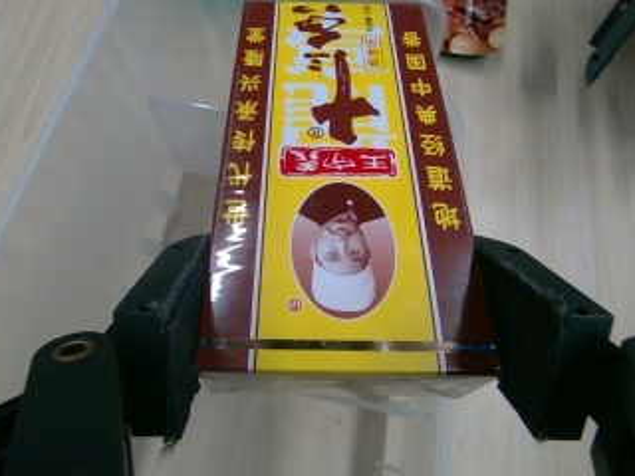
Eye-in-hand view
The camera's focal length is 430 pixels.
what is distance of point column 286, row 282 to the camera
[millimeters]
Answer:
76
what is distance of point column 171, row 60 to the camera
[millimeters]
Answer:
199
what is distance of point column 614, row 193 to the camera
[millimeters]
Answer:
243
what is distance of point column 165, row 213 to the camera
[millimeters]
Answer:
219
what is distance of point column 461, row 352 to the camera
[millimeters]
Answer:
74
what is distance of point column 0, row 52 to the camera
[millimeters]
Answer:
255
